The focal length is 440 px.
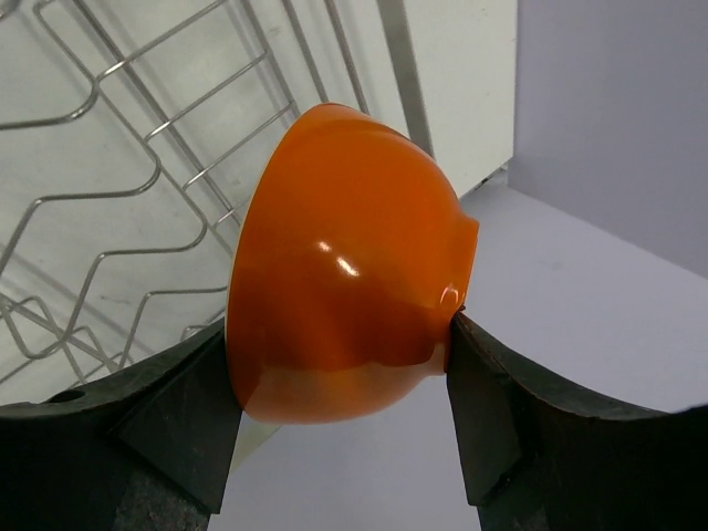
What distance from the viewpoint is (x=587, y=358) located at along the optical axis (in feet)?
1.114

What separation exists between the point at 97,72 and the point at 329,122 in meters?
0.133

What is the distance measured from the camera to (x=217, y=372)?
111 millimetres

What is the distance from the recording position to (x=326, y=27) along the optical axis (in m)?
0.244

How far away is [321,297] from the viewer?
108 mm

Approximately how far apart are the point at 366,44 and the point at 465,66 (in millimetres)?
103

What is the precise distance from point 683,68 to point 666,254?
0.532 feet

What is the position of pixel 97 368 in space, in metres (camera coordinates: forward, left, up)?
(0.263, 0.161, -0.064)

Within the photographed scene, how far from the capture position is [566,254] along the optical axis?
1.337 feet

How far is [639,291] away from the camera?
0.366 m

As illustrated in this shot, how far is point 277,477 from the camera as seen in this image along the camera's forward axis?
33.6cm

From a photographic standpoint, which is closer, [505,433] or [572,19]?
[505,433]

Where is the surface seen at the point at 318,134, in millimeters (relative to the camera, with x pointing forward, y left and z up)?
(120, 12, 36)

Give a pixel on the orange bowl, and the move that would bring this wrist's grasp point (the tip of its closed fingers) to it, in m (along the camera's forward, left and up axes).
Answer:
[343, 266], offset (-0.041, -0.001, 0.018)

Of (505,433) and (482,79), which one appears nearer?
(505,433)

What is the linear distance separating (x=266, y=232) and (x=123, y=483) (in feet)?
0.192

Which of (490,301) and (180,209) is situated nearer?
(180,209)

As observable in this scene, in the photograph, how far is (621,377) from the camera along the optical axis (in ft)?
1.063
